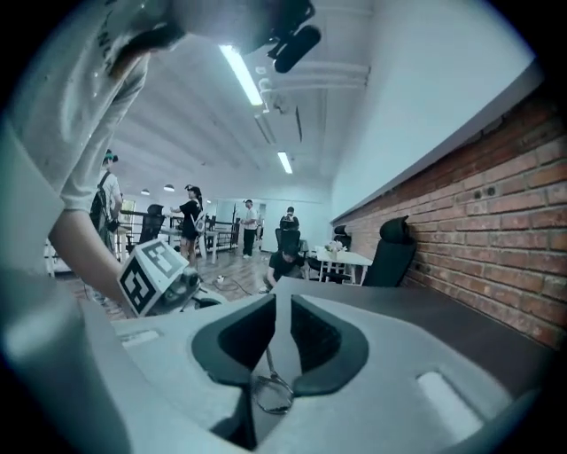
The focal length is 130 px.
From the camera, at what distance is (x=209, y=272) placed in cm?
237.2

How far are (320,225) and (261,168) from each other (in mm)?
3107

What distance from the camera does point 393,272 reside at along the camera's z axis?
65.1 centimetres

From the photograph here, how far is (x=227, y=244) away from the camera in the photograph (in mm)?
4607

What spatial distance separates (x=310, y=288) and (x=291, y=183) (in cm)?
463.2

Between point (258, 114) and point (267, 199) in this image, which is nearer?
point (258, 114)

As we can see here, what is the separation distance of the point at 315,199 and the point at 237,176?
10.572 ft

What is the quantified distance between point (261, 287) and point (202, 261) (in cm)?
185.2

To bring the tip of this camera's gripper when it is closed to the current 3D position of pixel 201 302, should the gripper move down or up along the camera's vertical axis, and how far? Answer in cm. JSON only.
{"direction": "down", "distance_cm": 6.4}

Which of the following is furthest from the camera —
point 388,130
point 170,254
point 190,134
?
point 190,134

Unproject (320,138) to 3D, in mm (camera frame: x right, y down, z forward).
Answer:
(851, -2080, 2791)

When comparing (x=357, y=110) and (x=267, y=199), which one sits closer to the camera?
(x=357, y=110)

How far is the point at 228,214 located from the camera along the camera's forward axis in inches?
201.70

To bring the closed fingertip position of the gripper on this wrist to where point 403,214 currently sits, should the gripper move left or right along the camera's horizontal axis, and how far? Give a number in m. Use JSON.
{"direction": "right", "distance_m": 0.918}

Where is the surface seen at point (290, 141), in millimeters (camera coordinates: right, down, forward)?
(123, -1792, 2544)

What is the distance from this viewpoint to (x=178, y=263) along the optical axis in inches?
6.49

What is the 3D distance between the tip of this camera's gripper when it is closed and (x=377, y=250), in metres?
1.208

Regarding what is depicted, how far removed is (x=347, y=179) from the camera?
2.229 meters

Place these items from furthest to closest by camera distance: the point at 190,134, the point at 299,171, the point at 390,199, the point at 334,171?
the point at 299,171 → the point at 334,171 → the point at 190,134 → the point at 390,199

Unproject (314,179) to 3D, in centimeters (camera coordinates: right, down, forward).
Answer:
(110.7, -170.1, 463.5)

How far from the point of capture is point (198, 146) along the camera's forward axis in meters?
3.524

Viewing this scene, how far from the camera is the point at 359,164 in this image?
5.199 ft

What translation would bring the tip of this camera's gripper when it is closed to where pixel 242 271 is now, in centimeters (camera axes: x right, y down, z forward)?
(-89.5, 91.8, 262.8)

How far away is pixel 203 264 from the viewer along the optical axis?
8.961 ft

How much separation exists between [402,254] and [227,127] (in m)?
3.961

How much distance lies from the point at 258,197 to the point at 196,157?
2.807 m
